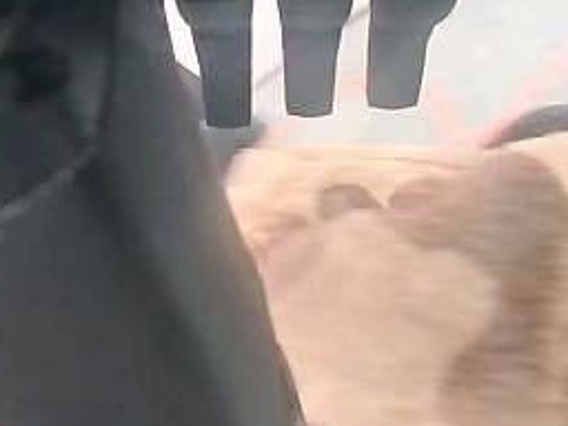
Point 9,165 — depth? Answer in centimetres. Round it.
Around 5 cm.
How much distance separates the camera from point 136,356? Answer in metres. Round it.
Around 0.07 m.
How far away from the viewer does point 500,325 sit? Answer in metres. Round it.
Around 0.17 m.
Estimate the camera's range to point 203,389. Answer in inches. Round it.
Around 3 in.
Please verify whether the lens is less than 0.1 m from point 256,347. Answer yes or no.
Yes.
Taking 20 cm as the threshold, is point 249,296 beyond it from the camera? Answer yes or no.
No.
